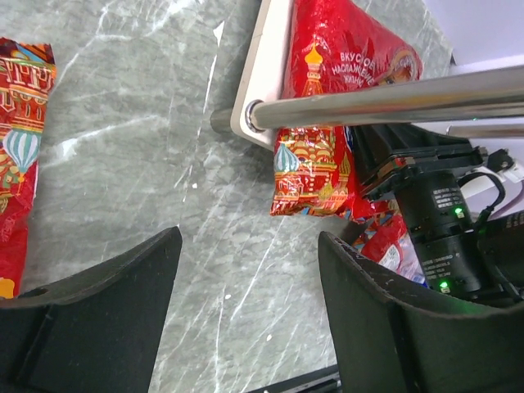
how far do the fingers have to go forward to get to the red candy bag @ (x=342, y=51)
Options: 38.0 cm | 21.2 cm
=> 21.2 cm
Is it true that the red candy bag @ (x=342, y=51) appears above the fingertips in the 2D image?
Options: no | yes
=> yes
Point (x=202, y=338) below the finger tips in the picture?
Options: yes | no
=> yes
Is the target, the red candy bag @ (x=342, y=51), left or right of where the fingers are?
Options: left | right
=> right
